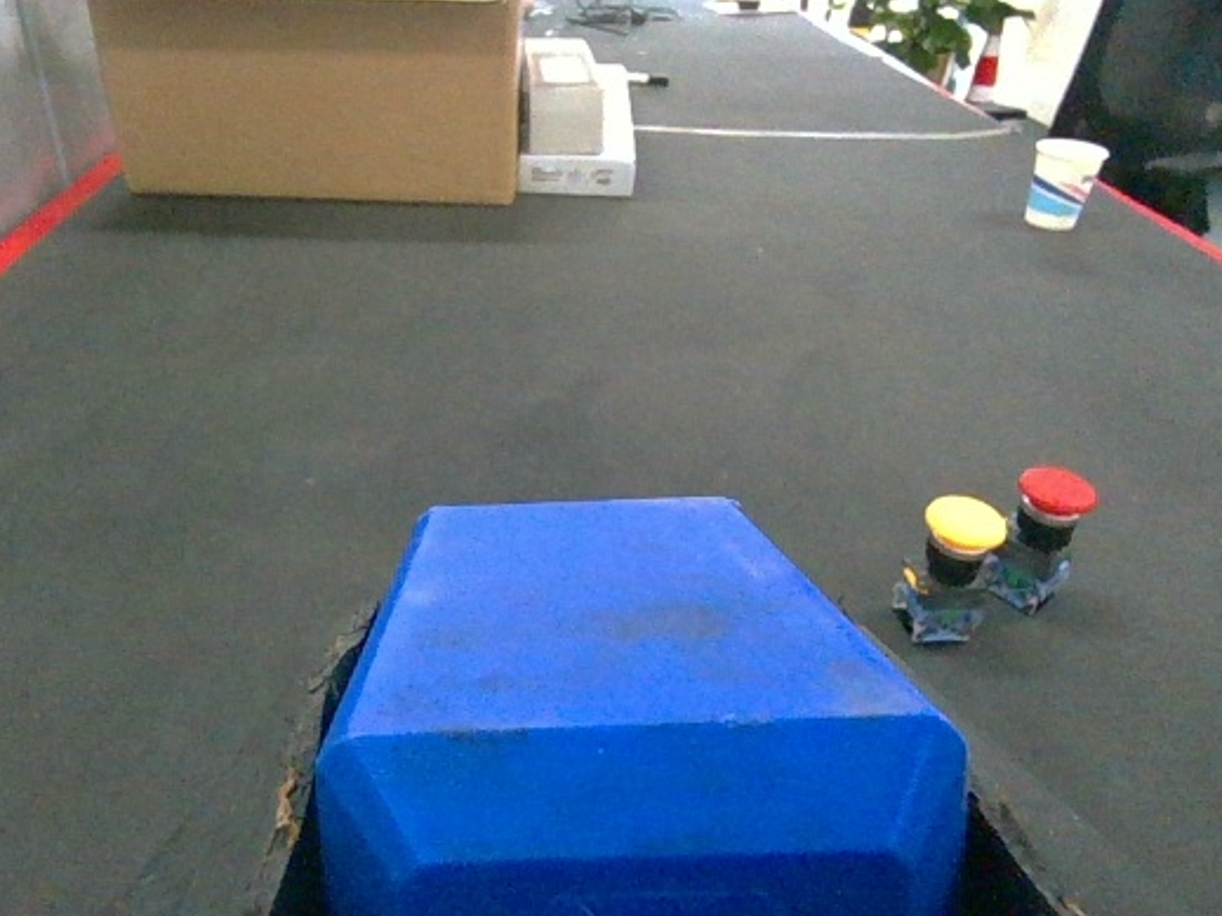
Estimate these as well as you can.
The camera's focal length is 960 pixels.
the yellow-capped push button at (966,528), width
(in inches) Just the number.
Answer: 1.5
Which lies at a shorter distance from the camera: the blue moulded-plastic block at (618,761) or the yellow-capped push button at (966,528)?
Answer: blue moulded-plastic block
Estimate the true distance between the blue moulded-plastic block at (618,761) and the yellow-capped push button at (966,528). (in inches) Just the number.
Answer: 19.0
